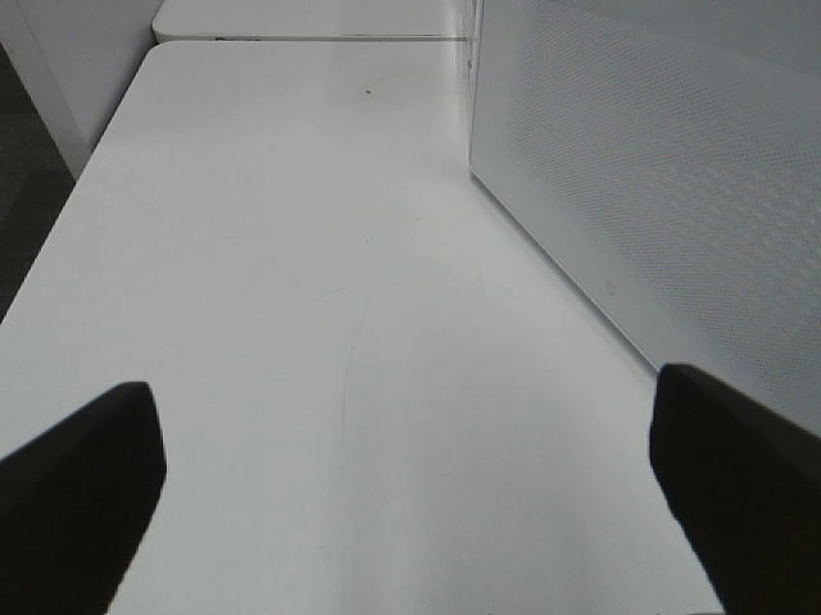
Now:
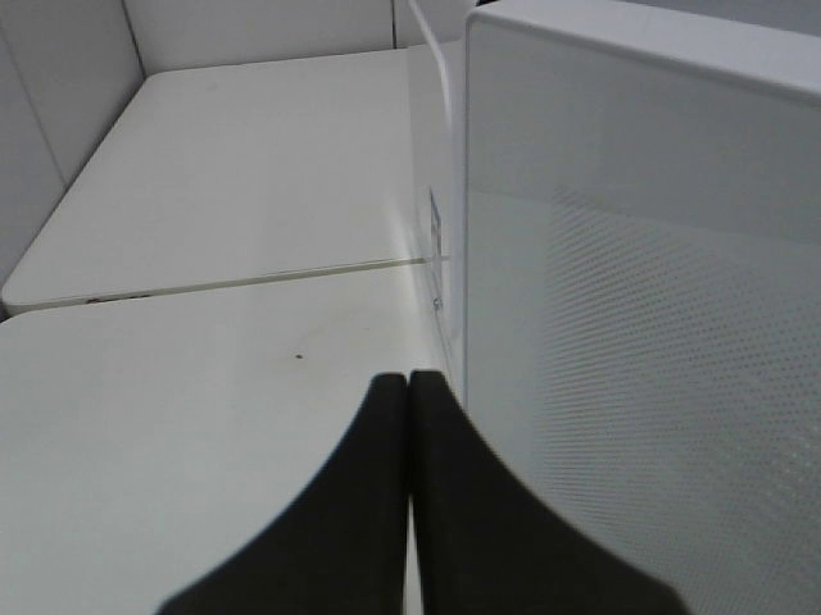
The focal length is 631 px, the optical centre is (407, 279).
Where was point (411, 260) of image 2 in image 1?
[456, 38]
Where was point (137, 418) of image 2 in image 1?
[259, 115]
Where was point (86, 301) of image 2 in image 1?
[215, 38]
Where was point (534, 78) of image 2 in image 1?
out of view
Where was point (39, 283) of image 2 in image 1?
[179, 21]
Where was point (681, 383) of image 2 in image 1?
[575, 66]
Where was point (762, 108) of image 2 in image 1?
out of view
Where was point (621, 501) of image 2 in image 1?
[545, 149]
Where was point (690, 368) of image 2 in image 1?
[579, 55]
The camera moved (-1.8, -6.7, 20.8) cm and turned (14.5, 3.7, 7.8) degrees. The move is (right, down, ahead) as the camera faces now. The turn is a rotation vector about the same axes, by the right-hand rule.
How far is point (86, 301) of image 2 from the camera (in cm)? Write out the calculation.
In image 1: (215, 38)
Lens distortion: small
Without the rotation = (215, 38) rotated by (-14.5, -3.7, -7.8) degrees = (162, 234)
Shift in x = 162 - 86 = 76 px
Pixels from centre = 162 - 407 = -245 px
Depth = (focal length * move right - pixels from centre * move ahead) / shift = (631 * (-1.8) - (-245) * 20.8) / 76 = (-1135.8 - (-5096)) / 76 = 3960.2 / 76 = 52.1 cm
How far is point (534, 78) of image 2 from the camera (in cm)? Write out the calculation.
In image 1: out of view, so can't triangulate
Depth by eye ~ 18.9 cm
